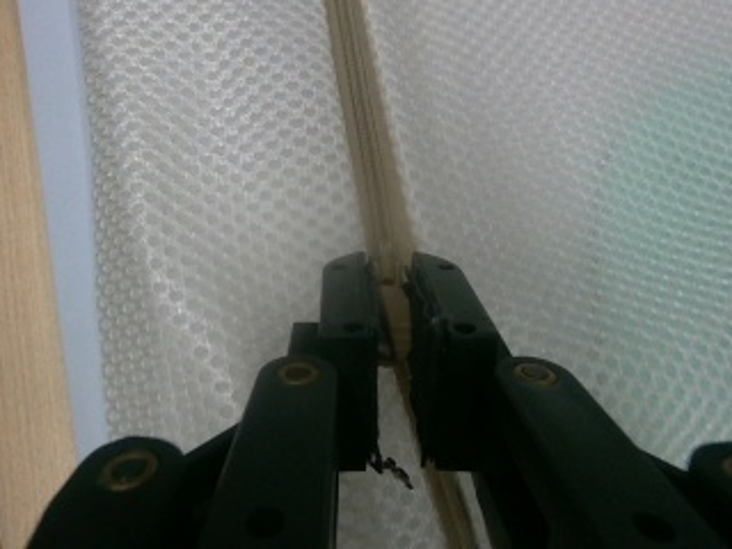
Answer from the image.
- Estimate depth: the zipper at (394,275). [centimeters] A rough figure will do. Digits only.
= 11
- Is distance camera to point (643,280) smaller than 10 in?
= yes
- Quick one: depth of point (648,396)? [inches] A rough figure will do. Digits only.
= 5
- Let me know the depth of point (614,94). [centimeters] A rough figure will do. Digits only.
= 16
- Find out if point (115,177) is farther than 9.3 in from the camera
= no
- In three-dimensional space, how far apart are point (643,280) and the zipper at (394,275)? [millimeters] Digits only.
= 77
